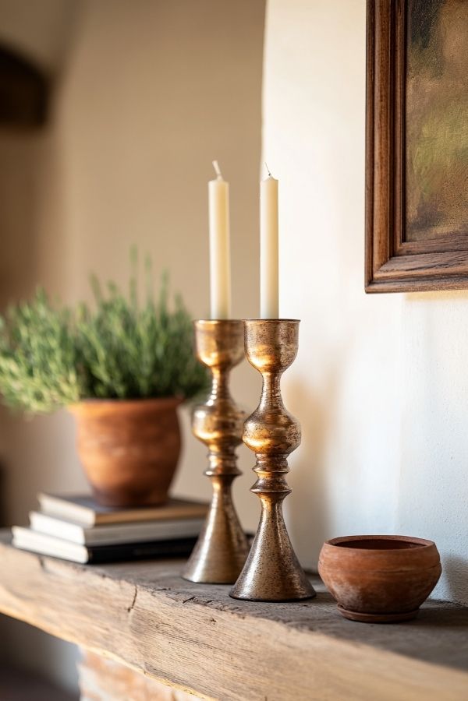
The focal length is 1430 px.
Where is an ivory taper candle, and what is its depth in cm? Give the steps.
Pixel: (219, 246)
Opposite edges: (216, 160), (221, 318)
Span in pixels = √((221 - 216)² + (318 - 160)²) = 158 px
True span ≈ 17.2 cm
Depth = focal length · true span / span in pixels = 1430 · 17.2 / 158 = 155.7 cm
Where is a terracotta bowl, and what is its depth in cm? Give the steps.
Pixel: (379, 575)
Opposite edges: (320, 574), (438, 577)
Span in pixels = √((438 - 320)² + (577 - 574)²) = 118 px
True span ≈ 10.8 cm
Depth = focal length · true span / span in pixels = 1430 · 10.8 / 118 = 130.9 cm
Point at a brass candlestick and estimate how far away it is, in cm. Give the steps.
Pixel: (272, 468)
Opposite edges: (270, 321), (272, 599)
Span in pixels = √((272 - 270)² + (599 - 321)²) = 278 px
True span ≈ 27.6 cm
Depth = focal length · true span / span in pixels = 1430 · 27.6 / 278 = 142.0 cm
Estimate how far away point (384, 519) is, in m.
1.48
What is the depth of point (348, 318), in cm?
152.5
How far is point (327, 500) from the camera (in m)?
1.56
